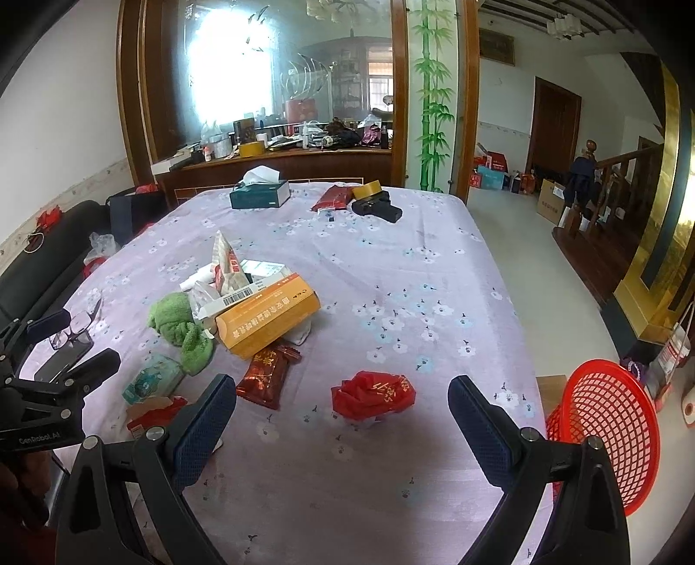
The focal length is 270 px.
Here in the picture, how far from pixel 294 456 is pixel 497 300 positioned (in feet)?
1.092

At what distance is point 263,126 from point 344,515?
1243 mm

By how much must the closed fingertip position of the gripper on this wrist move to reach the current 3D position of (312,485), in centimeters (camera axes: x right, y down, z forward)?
(-2.6, 11.8, 5.4)

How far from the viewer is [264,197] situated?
24.73 inches

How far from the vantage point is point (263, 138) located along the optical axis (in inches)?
37.15

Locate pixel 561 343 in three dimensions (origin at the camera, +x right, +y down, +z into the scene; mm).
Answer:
(1304, 255, 1179)

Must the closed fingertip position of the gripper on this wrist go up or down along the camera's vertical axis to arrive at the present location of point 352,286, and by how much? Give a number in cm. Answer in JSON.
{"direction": "up", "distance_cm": 5.6}

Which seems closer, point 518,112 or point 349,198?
point 349,198

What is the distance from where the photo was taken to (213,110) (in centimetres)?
107.3

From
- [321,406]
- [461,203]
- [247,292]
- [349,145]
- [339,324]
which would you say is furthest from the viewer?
[349,145]

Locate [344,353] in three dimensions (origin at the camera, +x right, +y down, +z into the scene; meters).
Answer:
(0.002, 0.059, 0.294)

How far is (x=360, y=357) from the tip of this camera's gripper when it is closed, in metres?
0.163

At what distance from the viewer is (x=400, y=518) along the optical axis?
15.5 cm

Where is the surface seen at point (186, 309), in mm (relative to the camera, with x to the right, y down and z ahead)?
(-192, 11, 288)

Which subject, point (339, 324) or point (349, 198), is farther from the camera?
point (349, 198)

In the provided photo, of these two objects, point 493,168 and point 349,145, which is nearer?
point 349,145

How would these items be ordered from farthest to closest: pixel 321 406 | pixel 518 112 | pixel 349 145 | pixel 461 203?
pixel 518 112 > pixel 349 145 > pixel 461 203 > pixel 321 406

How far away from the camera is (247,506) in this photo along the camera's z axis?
0.163 metres

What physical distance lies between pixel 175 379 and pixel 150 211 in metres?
1.293

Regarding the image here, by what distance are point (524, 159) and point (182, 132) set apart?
15.329 feet

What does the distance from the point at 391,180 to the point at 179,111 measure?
50.43 inches

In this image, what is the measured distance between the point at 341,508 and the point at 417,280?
318 millimetres

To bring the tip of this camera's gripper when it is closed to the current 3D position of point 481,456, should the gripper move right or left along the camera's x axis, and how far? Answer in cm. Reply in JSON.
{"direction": "right", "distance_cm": 4.6}

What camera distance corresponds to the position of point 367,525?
0.501 feet

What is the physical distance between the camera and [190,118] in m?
1.086

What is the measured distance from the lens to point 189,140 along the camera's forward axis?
1.108 meters

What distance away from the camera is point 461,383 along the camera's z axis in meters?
0.095
